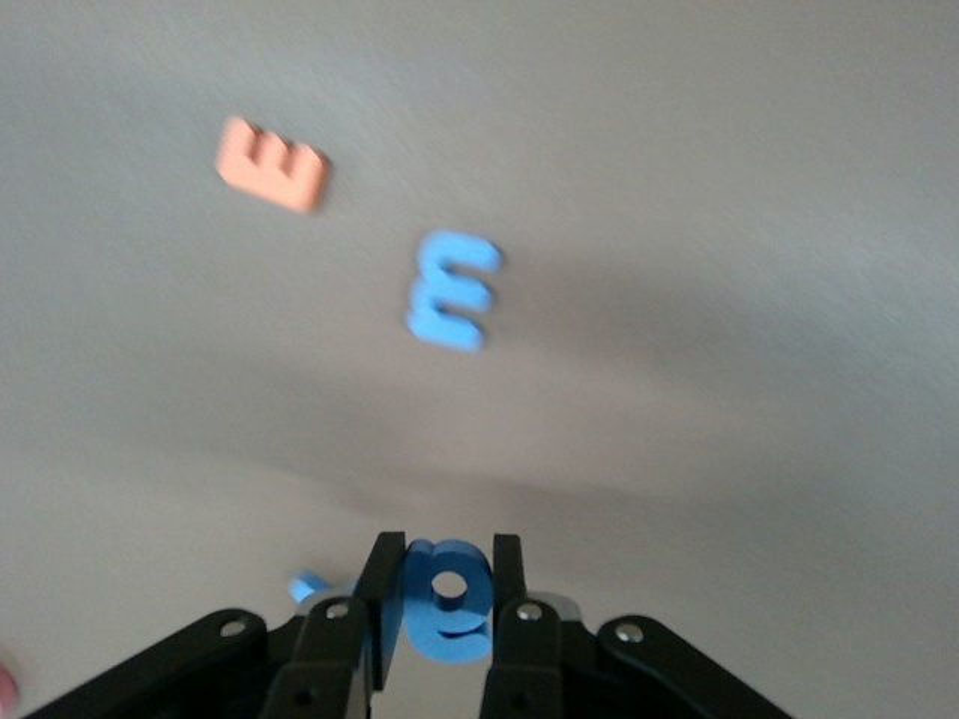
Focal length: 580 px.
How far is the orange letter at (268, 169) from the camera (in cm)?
19.0
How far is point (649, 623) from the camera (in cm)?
11.2
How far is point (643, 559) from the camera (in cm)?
22.4
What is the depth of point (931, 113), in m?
0.181
